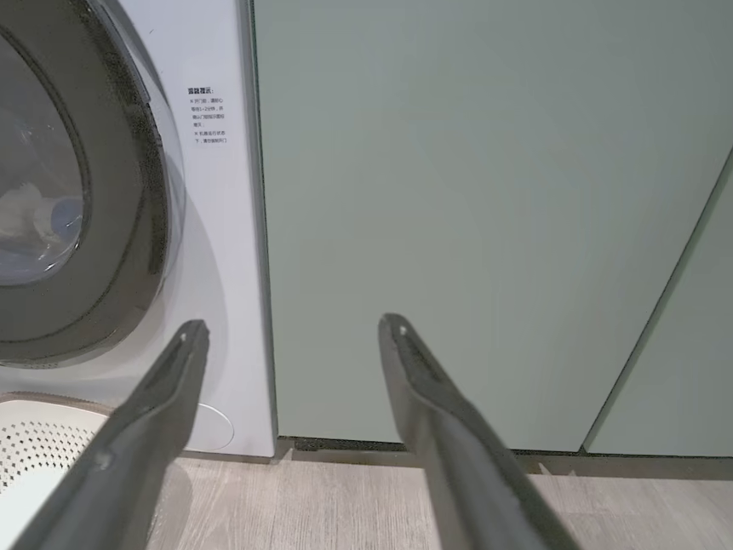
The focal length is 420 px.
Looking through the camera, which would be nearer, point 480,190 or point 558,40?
point 558,40

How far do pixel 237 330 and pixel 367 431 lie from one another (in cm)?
24.2

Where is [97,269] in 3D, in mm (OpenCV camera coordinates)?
(-271, -5, 382)

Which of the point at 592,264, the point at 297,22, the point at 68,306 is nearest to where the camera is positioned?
the point at 297,22

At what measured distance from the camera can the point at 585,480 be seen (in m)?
0.703

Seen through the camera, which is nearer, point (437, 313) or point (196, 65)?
point (196, 65)

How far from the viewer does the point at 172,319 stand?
46.8 cm

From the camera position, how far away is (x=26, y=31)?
0.286 m

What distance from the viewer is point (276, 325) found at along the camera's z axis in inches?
18.98

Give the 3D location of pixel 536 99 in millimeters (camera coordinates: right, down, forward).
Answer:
(142, -149, 378)

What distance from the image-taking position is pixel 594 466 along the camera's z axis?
28.55 inches

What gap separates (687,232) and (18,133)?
2.247 feet

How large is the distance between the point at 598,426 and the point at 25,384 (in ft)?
2.626

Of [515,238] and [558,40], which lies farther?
[515,238]

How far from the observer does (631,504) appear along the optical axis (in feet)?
2.206

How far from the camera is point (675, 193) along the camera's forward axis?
439 millimetres

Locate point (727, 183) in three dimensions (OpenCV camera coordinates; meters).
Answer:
(0.337, -0.086, 0.438)

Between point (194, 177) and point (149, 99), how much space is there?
8.0cm

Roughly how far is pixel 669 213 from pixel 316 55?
371 millimetres

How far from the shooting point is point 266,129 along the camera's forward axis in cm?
36.5

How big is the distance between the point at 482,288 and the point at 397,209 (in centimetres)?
13.4

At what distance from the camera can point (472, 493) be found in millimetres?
67

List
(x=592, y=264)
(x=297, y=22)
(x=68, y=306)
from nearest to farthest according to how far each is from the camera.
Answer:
(x=297, y=22)
(x=68, y=306)
(x=592, y=264)
